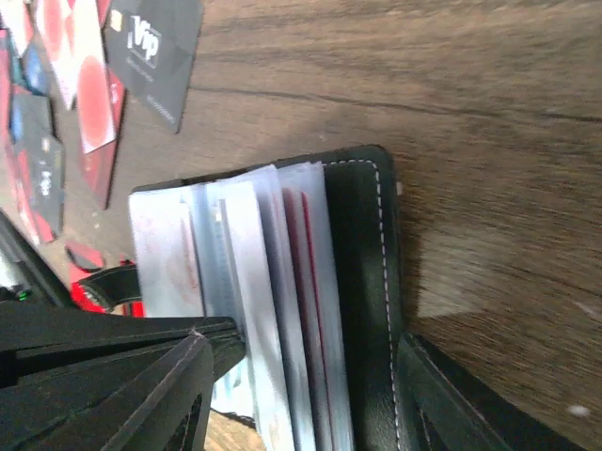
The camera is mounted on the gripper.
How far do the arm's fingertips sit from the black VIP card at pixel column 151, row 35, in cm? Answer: about 15.5 cm
